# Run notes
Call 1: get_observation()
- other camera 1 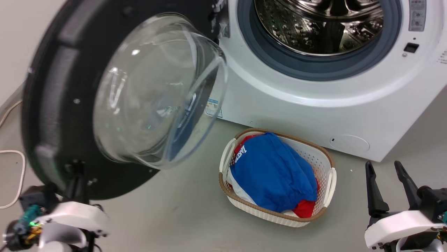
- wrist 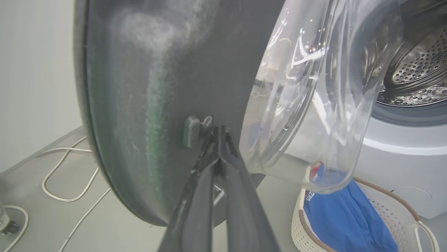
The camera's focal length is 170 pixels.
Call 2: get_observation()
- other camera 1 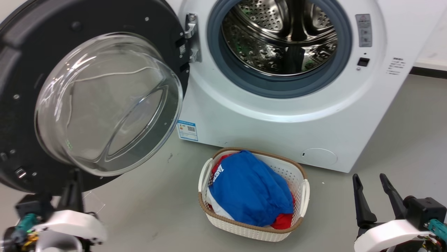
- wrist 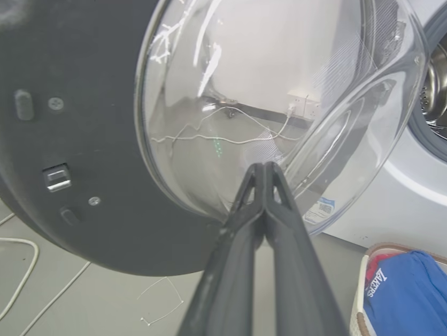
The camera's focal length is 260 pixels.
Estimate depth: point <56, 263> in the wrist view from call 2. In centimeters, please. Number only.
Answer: 72.2
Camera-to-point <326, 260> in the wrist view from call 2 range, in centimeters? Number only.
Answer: 64.5
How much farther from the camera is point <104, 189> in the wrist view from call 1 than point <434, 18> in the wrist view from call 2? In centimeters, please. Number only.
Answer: 28.6
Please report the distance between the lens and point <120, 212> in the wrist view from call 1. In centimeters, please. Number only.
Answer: 55.9
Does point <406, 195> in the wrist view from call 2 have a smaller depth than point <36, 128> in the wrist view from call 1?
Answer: yes
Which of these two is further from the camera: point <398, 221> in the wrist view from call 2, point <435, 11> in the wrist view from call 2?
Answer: point <398, 221> in the wrist view from call 2
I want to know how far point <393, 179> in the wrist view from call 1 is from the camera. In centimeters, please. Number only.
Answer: 50.5
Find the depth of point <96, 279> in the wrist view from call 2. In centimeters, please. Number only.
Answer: 67.5
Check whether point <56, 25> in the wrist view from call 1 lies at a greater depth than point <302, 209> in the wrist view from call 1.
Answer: yes
